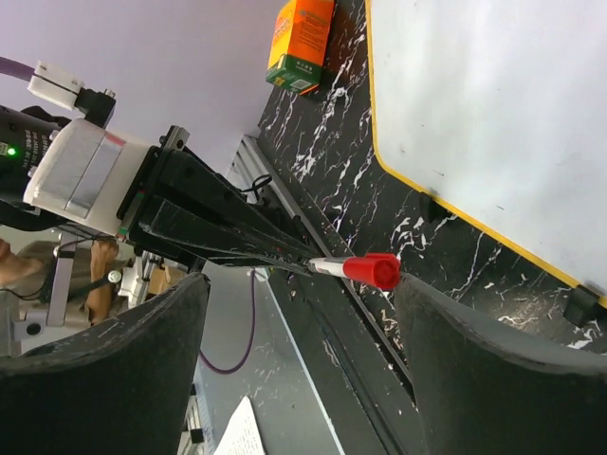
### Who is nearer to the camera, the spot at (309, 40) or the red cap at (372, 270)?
The red cap at (372, 270)

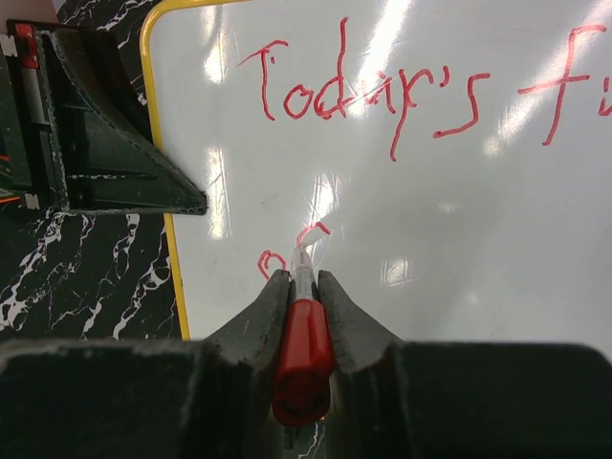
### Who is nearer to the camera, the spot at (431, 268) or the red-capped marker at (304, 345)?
The red-capped marker at (304, 345)

